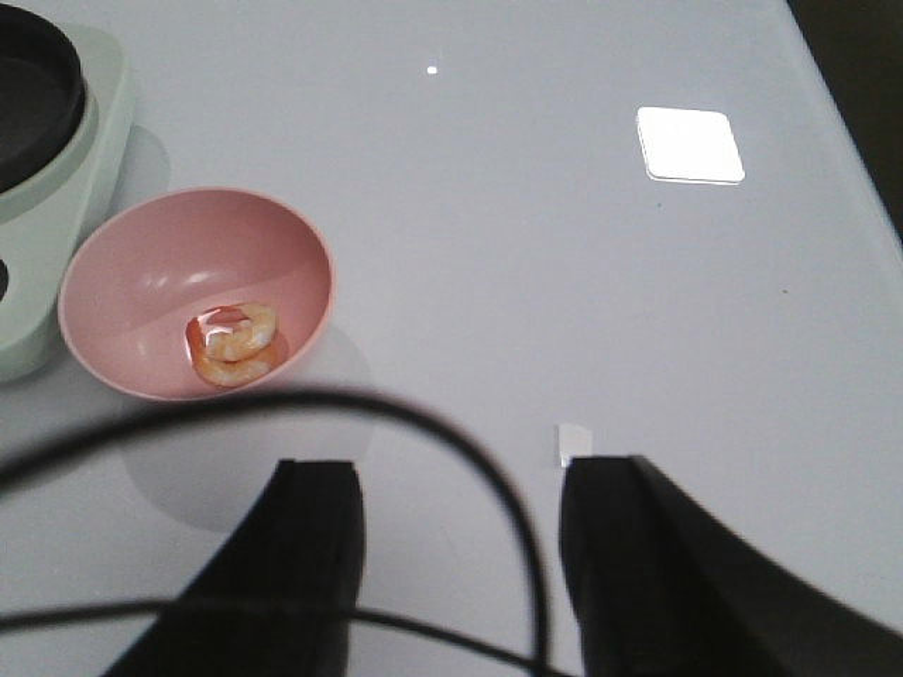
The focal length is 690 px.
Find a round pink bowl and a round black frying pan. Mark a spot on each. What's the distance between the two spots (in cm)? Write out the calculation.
Round pink bowl: at (186, 253), depth ≈ 40.4 cm
Round black frying pan: at (43, 85), depth ≈ 42.7 cm
Difference across the image ≈ 14.1 cm
Depth difference = 42.7 − 40.4 = 2.3 cm
Total distance = √(difference across the image² + depth difference²) = √(14.1² + 2.3²) = 14.3 cm
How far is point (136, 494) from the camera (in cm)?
35.6
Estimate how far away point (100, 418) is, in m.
0.376
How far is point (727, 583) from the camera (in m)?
0.073
